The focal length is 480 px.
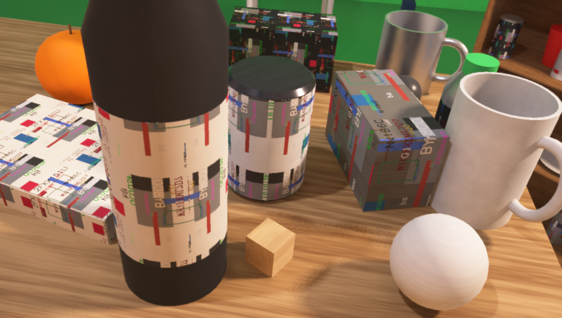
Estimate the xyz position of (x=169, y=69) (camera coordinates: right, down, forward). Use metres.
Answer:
(-0.053, -0.043, 0.232)

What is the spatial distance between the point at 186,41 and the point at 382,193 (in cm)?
24.7

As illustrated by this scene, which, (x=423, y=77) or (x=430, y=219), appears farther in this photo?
(x=423, y=77)

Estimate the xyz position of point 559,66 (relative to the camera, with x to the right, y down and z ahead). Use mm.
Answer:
(793, -264, 1377)

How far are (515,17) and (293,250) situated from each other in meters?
1.347

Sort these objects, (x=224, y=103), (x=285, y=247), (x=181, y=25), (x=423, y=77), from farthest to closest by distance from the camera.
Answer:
1. (x=423, y=77)
2. (x=285, y=247)
3. (x=224, y=103)
4. (x=181, y=25)

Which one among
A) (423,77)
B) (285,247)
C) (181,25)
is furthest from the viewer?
(423,77)

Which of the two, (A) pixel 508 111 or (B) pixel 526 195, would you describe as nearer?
(A) pixel 508 111

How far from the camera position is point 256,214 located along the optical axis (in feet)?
1.365

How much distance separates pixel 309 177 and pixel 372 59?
238.1 cm

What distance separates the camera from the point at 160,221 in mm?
288

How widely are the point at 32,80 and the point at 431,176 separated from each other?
46.8 cm

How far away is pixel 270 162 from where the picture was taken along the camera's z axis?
0.400 metres

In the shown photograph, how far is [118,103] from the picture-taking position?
0.243m

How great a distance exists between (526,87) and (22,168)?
1.412 feet

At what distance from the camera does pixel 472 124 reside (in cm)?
37.8

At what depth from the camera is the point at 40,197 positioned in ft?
1.238

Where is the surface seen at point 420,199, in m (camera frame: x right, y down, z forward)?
(0.125, 0.037, 0.434)

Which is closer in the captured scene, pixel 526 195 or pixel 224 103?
pixel 224 103

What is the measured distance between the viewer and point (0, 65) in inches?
23.65

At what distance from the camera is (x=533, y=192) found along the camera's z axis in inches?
69.10

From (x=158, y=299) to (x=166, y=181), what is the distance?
10.5 cm

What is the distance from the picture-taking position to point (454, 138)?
1.308 ft
